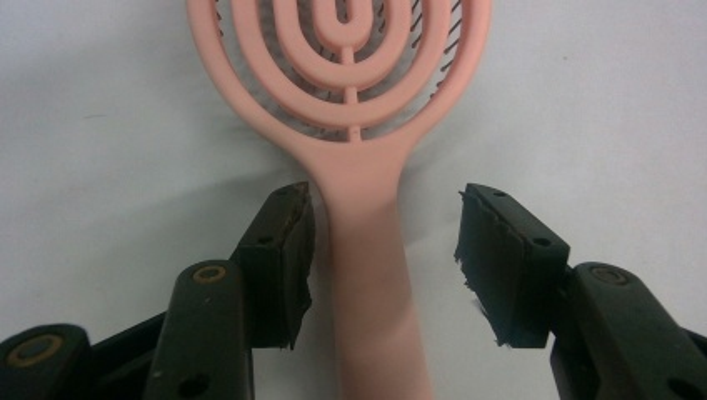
Question: Taking depth into account, what's the distance between the pink hairbrush at pixel (356, 125) and the spot at (197, 75)? In millimeters, please.
Answer: 59 millimetres

Question: Is the distance from the camera to the spot at (155, 215) greater than the distance to the spot at (335, 64)? (yes/no)
Answer: yes

Question: How far off is the spot at (432, 257) from whoever took this picture? In millimeters, please.
Answer: 127 millimetres

Question: Guess how far the pink hairbrush at pixel (356, 125) is from the lens. In millimeters, please.
Answer: 95 millimetres

